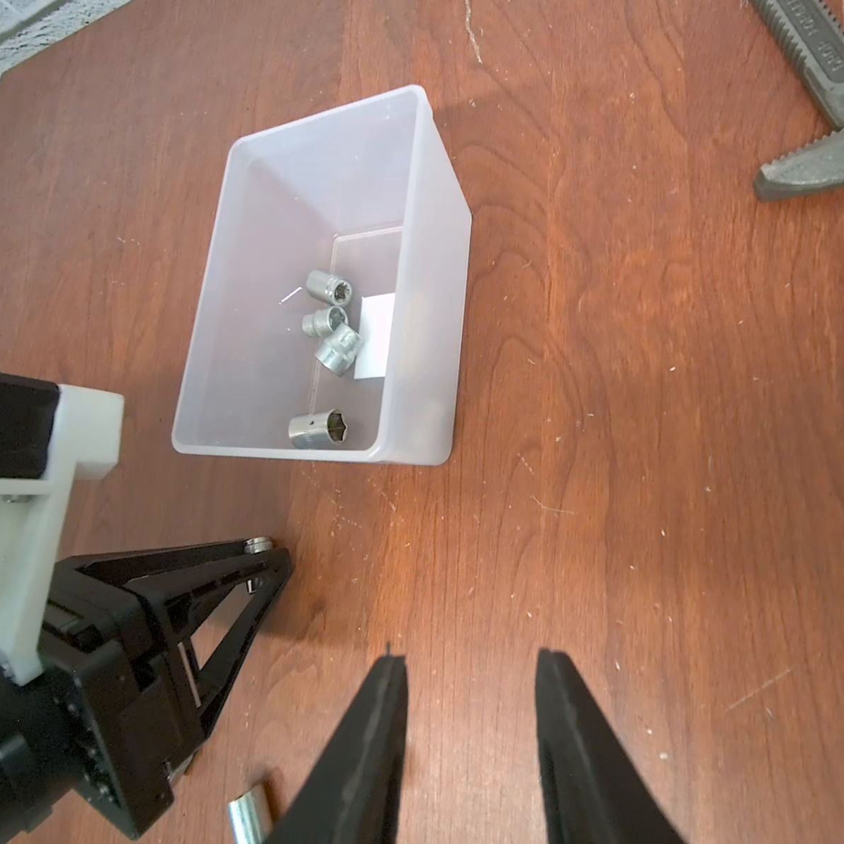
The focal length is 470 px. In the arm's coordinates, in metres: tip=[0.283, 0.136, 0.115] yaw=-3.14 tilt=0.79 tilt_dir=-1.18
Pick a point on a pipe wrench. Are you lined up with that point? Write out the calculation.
Pipe wrench: at (843, 121)
Going straight down, the gripper lands at: (574, 615)
Gap right in the picture ~ 0.115 m
Gap up in the picture ~ 0.177 m
Picture right, in the arm's axes = (cos(yaw), sin(yaw)) = (cos(-3.14), sin(-3.14)) = (-1.000, -0.002)
Picture up, in the arm's axes = (-sin(yaw), cos(yaw)) = (0.002, -1.000)
Move = gap right * picture right + gap up * picture up = 0.115 * (-1.000, -0.002) + 0.177 * (0.002, -1.000) = (-0.115, -0.177) m
Target = tip + move = (0.283, 0.136) + (-0.115, -0.177) = (0.168, -0.041) m
Distance to move = sqrt((-0.115)**2 + (-0.177)**2) = 0.211 m
Lined up (within 0.02 m)? 0.211 >= 0.02, so no
